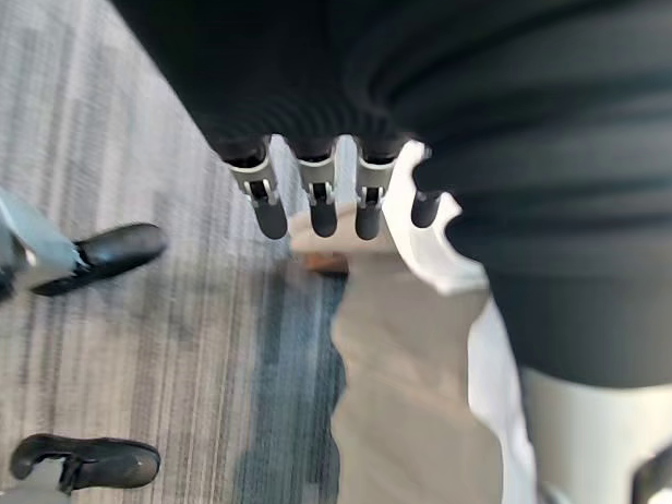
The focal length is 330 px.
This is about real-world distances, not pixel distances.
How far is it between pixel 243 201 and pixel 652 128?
2.030ft

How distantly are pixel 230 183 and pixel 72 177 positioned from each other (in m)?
0.238

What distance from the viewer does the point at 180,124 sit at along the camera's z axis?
0.591 meters

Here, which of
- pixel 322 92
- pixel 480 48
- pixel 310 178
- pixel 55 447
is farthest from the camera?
pixel 55 447

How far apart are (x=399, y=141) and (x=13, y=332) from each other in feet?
2.169

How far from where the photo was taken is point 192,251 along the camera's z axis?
0.589 m

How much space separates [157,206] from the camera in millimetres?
575

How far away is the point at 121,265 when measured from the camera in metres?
0.522

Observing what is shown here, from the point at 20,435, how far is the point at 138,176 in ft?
1.434

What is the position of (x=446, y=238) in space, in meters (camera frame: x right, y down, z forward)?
(0.026, -0.003, 0.076)

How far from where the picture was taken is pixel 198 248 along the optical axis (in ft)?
1.941

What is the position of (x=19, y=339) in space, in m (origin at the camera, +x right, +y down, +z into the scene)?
(-0.478, 0.133, 0.501)

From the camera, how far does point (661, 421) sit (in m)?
0.060

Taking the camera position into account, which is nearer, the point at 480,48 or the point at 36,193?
the point at 480,48

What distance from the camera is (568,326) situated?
6.0 centimetres

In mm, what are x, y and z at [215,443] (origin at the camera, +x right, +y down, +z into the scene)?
(-213, 338, 576)

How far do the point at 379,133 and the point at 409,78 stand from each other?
0.096ft

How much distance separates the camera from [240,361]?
0.602 metres

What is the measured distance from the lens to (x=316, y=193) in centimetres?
16.4

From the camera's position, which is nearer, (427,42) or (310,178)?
(427,42)

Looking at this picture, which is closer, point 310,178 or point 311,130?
point 311,130

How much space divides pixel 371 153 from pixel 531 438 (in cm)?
9.7

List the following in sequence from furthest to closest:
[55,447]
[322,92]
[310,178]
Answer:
[55,447] > [310,178] > [322,92]
